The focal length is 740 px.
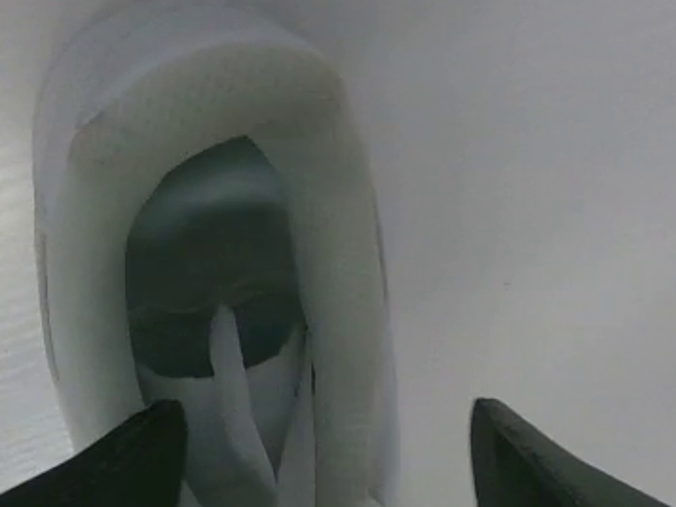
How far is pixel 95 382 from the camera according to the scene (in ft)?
0.461

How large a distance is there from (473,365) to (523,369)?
0.068 feet

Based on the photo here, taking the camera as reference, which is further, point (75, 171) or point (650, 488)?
point (650, 488)

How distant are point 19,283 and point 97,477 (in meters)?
0.136

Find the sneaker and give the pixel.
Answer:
(329, 244)

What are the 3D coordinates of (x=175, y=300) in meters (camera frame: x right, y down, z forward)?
(-0.044, 0.013, 0.199)

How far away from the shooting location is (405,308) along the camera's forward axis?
0.837ft

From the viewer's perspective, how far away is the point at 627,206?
0.884 ft

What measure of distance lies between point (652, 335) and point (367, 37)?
160 millimetres

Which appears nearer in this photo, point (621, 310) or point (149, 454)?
point (149, 454)

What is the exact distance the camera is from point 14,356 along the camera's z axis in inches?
8.75

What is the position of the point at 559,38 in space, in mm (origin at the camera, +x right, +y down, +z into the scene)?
(71, -68, 246)

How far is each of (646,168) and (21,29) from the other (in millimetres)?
207

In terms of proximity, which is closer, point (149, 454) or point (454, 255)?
point (149, 454)

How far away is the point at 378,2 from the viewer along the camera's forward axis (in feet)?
0.743

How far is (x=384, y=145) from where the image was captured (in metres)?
0.238

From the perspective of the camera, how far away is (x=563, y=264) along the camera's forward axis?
0.881 ft

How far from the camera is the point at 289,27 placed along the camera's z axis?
0.220 meters
